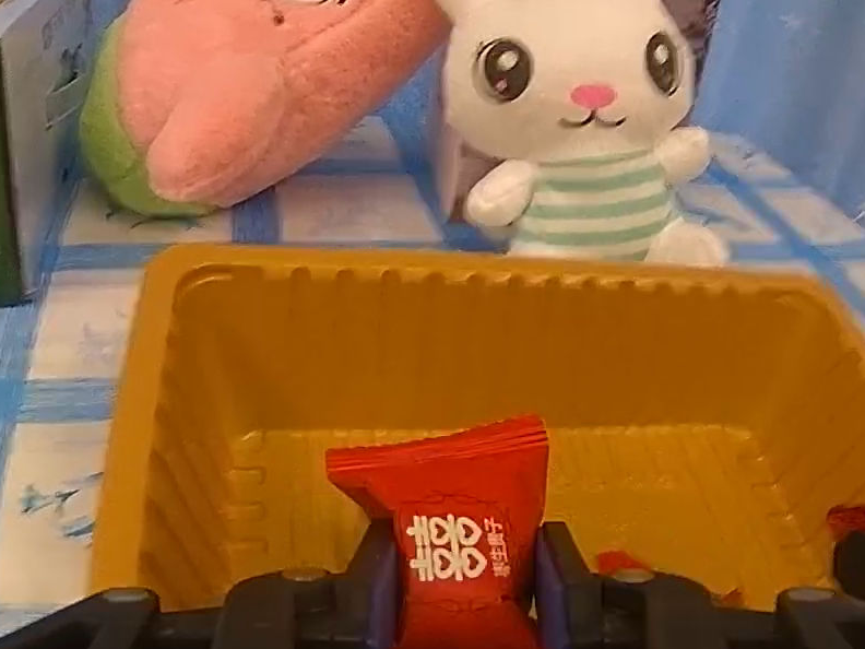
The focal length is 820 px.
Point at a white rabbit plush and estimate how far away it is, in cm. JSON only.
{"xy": [563, 81], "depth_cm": 35.6}
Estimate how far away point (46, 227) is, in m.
0.384
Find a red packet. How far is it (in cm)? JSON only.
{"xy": [460, 500], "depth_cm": 15.3}
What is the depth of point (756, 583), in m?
0.285
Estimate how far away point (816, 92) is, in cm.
69.0
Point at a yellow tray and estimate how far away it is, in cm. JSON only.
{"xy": [709, 412], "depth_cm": 34.6}
